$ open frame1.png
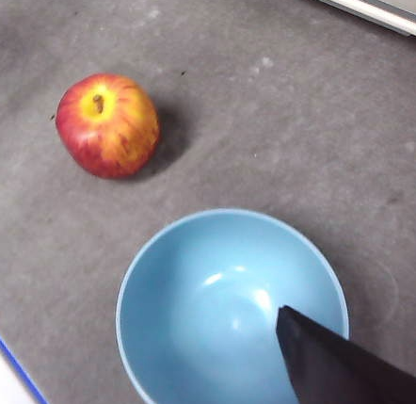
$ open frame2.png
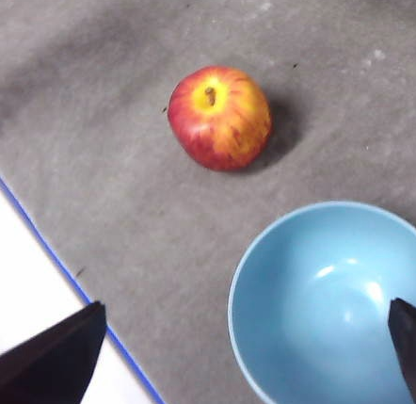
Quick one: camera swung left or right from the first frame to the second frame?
left
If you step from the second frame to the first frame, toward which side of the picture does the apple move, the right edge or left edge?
left edge
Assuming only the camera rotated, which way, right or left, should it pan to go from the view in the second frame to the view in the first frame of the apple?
right
